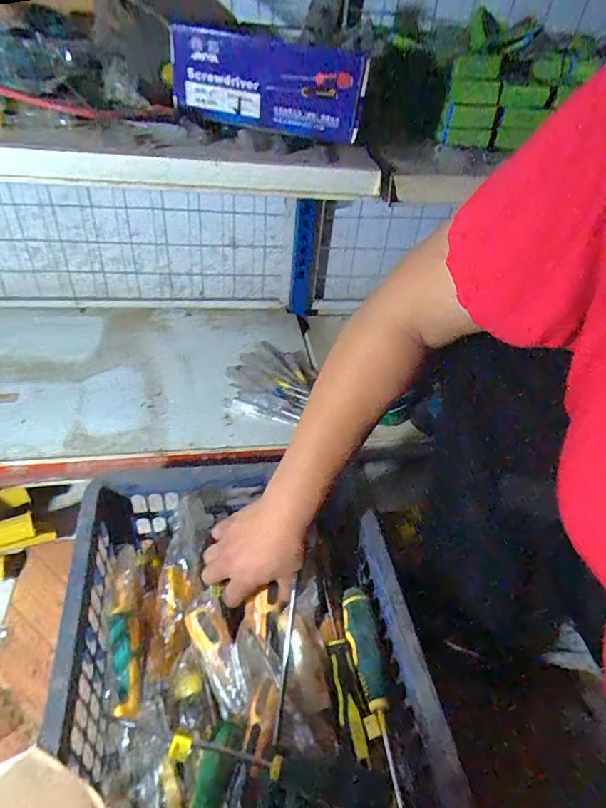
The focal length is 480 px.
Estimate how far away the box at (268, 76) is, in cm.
45.9
